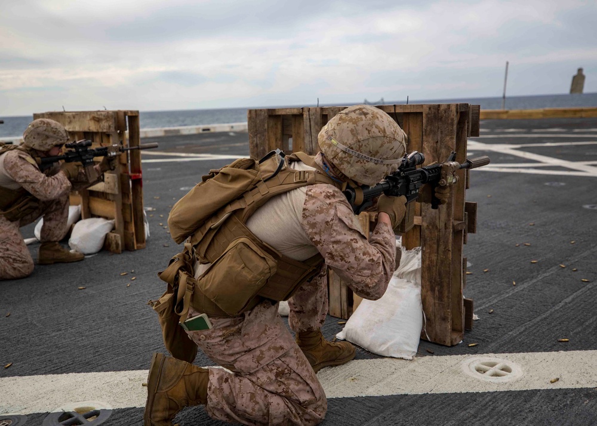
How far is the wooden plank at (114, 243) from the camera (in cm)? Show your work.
Edge pixels: (113, 232), (113, 253)
True size ~ 24.8 cm
Size in pixels = 253 - 232 = 21 px
Focal length ~ 520 px
Distance from the camera = focal length * true size / size in pixels = 520 * 24.8 / 21 = 614.1 cm
